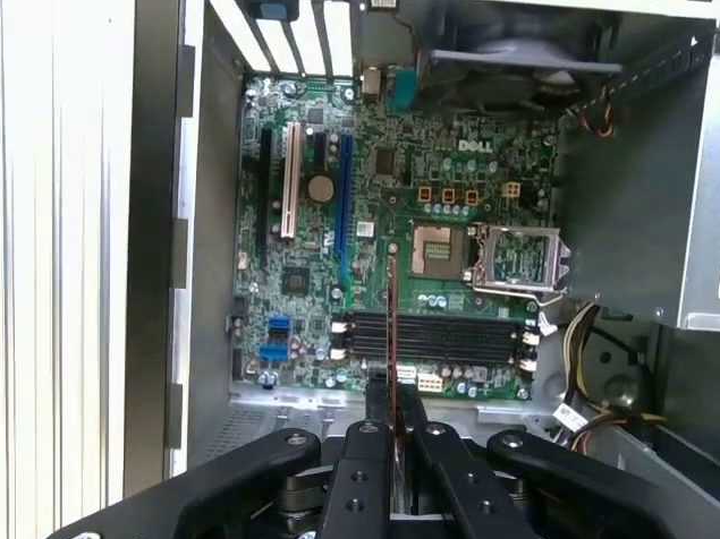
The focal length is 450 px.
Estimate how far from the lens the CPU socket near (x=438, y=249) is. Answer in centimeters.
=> 35.3 centimeters
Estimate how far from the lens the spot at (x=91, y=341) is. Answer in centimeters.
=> 37.6 centimeters
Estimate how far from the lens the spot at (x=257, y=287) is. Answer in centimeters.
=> 35.5 centimeters
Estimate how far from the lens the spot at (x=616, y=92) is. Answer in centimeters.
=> 28.0 centimeters
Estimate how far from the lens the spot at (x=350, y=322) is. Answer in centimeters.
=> 34.7 centimeters
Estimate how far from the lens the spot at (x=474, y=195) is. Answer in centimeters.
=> 34.5 centimeters
